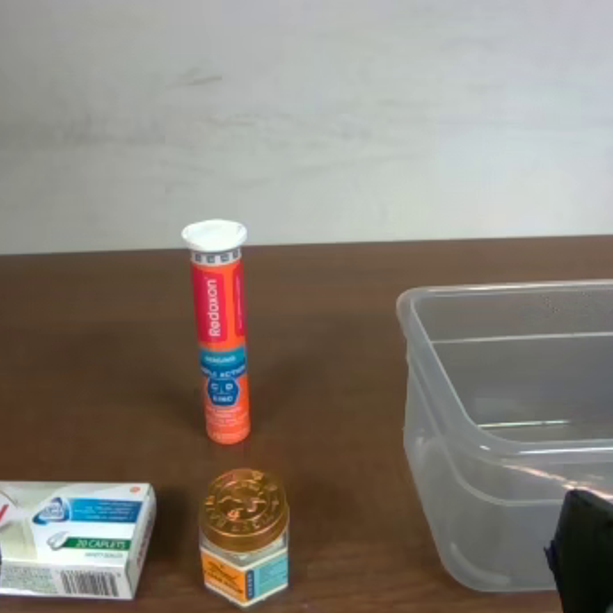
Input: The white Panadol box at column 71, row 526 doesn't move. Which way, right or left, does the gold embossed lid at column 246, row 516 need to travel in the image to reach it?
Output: left
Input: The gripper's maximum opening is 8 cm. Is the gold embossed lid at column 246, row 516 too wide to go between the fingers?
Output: no
